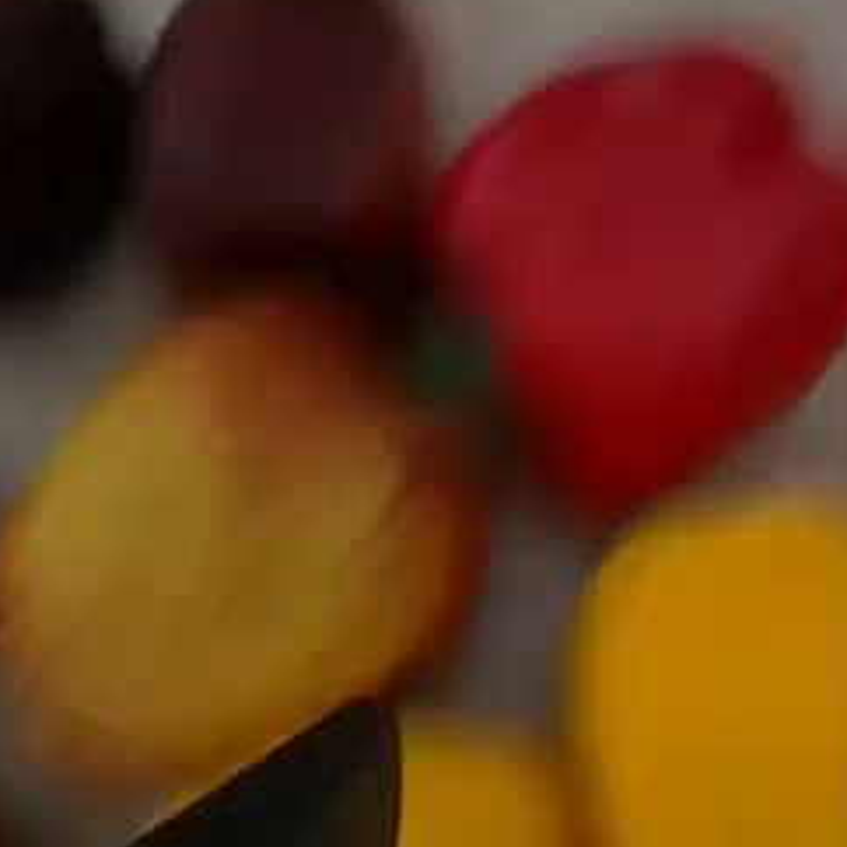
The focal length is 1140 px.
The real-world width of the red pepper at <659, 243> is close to 64 millimetres.
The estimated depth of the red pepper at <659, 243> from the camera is 184 millimetres.
